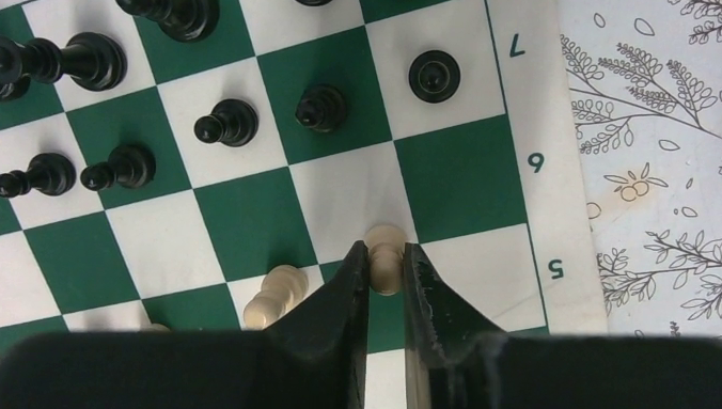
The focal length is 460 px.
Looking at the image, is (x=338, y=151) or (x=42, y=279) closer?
(x=338, y=151)

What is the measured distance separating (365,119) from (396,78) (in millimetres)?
16

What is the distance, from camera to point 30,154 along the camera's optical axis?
17.5 cm

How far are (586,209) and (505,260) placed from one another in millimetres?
31

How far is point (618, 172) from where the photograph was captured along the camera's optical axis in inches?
5.58

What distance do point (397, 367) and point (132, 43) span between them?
0.146 meters

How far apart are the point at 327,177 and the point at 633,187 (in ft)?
0.328

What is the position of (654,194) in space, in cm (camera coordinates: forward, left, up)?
(14.1, -9.4, 0.3)

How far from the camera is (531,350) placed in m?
0.032

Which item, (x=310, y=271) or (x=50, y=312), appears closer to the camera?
(x=310, y=271)

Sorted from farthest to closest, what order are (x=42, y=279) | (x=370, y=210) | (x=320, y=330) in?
(x=42, y=279) > (x=370, y=210) > (x=320, y=330)

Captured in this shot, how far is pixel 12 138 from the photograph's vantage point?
6.86 inches

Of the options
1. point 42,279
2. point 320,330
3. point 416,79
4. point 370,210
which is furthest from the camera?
point 42,279

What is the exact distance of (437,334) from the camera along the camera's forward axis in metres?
0.075

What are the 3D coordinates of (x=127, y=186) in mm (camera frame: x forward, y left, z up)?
(165, 81, 6)

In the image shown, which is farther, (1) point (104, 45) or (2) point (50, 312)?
(2) point (50, 312)

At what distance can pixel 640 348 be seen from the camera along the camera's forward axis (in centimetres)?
3.2

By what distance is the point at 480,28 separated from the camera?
136mm

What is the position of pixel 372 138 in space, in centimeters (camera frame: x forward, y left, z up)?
(15.1, -0.4, 2.2)

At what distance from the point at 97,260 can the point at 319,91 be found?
11.1 centimetres

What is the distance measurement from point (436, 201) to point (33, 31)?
5.82 inches

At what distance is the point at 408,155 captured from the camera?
0.494ft

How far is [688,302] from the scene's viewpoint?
149 millimetres
